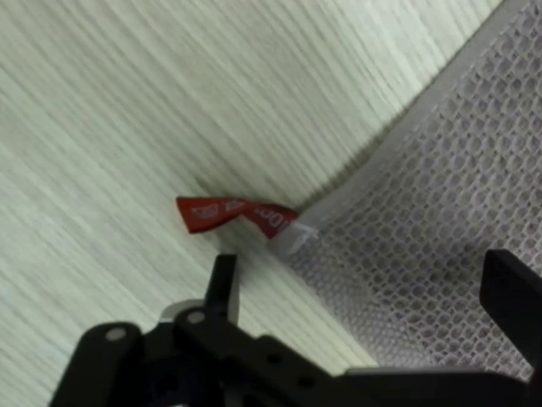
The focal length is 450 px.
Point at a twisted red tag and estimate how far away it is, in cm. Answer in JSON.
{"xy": [203, 215], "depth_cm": 14.4}
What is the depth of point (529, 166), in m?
0.162
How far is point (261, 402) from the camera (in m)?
0.088
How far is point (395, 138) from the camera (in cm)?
15.2
